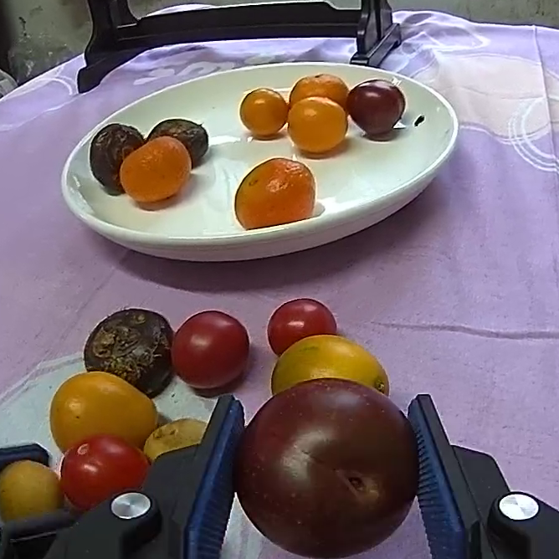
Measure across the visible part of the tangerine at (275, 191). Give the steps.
Actual size ≈ 4.1 cm
Edges: (234, 198), (315, 185)
Size in pixels = sqrt((315 - 234)^2 + (198 - 185)^2) = 82 px
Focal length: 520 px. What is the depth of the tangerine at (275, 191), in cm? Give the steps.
Depth = focal length * actual size / size in pixels = 520 * 4.1 / 82 = 26.0 cm
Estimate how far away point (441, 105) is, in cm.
32.7
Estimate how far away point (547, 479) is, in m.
0.161
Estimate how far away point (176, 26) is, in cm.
53.9
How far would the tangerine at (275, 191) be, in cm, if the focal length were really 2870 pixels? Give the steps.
Depth = focal length * actual size / size in pixels = 2870 * 4.1 / 82 = 143.5 cm
